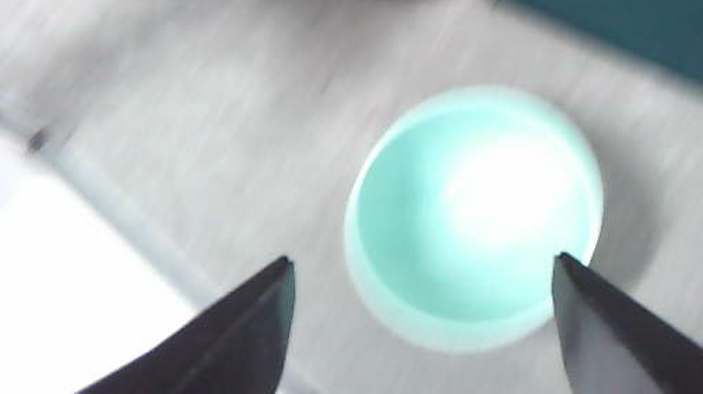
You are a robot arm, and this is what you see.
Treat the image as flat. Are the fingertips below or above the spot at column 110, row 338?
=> The fingertips appear above the spot at column 110, row 338 in the image.
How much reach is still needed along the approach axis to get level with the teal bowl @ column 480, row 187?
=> Looks like 211 millimeters.
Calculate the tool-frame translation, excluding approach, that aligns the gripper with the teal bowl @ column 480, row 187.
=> The gripper should go 33 millimeters to the right and 89 millimeters down.
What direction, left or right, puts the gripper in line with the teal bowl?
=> Pretty sure it's right.
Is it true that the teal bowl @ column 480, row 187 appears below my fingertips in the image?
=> No.
